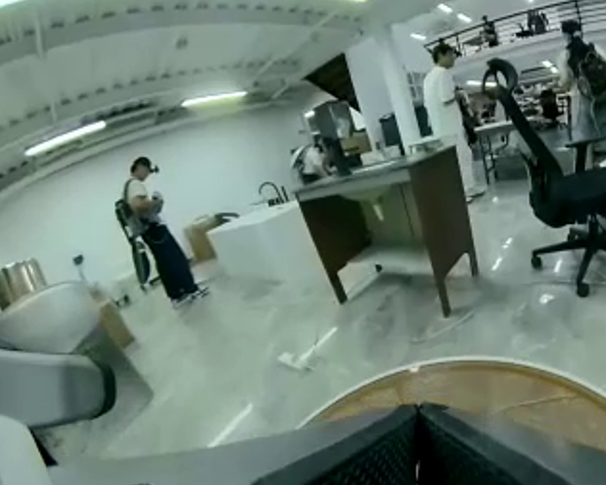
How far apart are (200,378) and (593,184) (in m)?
2.36

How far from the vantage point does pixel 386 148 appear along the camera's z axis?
451.8 centimetres

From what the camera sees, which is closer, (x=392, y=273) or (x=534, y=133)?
(x=534, y=133)

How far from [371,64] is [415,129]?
140.3 centimetres

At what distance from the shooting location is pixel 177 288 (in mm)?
3401

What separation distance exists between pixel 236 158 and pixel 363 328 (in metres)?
5.13

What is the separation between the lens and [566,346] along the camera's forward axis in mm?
705

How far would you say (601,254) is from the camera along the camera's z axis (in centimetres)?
99.9

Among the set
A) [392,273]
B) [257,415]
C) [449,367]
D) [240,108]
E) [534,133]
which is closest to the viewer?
[449,367]

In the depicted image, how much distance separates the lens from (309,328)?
171.3 cm

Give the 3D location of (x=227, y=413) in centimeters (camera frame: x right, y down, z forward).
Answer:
(-40.3, 78.2, 132.1)

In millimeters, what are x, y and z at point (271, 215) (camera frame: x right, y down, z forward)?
(-277, -232, 2655)

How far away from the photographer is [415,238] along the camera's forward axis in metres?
1.68

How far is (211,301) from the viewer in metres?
2.98

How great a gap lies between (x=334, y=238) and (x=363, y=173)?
0.63 m

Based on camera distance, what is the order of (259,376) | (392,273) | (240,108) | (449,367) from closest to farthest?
(449,367) < (259,376) < (392,273) < (240,108)

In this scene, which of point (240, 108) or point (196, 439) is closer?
point (196, 439)

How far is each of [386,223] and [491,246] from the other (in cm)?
75.5

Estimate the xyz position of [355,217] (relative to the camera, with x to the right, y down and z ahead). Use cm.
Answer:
(33.8, -16.6, 190.7)

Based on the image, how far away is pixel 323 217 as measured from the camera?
1.75 meters

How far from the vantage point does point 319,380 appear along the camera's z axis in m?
1.25

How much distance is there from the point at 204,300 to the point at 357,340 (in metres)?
2.21

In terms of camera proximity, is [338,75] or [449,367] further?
[338,75]
